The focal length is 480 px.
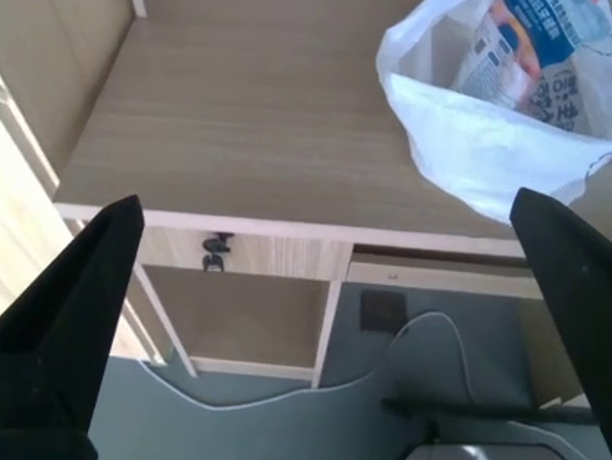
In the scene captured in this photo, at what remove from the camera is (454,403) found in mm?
1115

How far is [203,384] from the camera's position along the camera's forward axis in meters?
1.104

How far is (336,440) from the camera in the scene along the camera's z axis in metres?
1.059

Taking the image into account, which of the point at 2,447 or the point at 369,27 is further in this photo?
the point at 369,27

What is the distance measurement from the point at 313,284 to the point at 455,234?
2.095 ft

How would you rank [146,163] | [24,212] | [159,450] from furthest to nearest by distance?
[159,450] → [24,212] → [146,163]

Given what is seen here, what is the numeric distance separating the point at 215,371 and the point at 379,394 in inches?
14.99

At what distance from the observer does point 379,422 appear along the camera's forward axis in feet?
3.552

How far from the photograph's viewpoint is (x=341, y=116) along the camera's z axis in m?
0.585

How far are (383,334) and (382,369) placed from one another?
0.288 ft

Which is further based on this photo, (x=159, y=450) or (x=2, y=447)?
(x=159, y=450)

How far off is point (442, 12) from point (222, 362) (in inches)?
31.03

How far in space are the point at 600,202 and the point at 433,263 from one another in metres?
0.188

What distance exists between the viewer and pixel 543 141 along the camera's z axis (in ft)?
1.479

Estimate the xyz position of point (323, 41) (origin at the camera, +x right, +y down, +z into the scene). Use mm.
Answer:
(24, -258, 666)

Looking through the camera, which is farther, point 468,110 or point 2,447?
point 468,110

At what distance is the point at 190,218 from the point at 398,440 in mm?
812

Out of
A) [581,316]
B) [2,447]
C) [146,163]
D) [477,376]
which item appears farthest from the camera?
[477,376]

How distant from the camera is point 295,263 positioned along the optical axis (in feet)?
1.953

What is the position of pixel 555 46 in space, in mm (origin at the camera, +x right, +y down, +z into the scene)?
(233, -172, 461)

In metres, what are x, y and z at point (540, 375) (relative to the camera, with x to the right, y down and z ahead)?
(0.529, 0.328, 1.114)

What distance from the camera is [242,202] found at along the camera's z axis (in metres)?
0.503

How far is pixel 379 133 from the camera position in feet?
1.878
